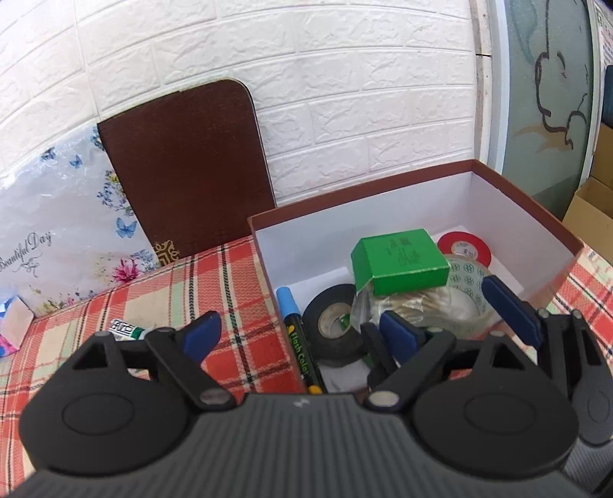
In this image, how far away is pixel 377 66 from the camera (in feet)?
1.296

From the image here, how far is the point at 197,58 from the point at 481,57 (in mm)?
556

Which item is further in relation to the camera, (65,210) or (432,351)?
(65,210)

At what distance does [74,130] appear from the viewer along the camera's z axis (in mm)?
290

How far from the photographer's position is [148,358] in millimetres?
82

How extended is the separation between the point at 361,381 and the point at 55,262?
492 millimetres

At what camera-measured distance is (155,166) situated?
351 mm

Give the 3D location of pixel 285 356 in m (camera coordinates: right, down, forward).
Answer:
(-0.013, 0.110, 0.274)

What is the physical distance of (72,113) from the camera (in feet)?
0.915

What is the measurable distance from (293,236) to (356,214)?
0.073 meters

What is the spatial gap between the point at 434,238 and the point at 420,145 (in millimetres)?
247

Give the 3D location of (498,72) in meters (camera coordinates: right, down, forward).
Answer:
(0.435, -0.383, 0.420)

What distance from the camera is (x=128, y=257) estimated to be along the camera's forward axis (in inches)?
15.90

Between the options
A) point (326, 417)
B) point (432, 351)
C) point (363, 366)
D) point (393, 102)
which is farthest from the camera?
point (393, 102)

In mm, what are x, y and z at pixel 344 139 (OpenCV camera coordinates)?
(76, -181, 454)

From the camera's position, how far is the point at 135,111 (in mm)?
304

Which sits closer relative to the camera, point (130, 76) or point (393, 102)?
point (130, 76)

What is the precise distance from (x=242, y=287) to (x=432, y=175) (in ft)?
0.882

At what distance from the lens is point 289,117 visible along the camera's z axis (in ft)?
1.321

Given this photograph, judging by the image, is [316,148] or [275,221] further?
[316,148]

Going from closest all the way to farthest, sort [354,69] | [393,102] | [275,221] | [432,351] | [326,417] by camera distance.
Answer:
[326,417]
[432,351]
[275,221]
[354,69]
[393,102]

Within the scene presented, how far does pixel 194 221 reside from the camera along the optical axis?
415mm

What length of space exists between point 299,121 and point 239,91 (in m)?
0.110
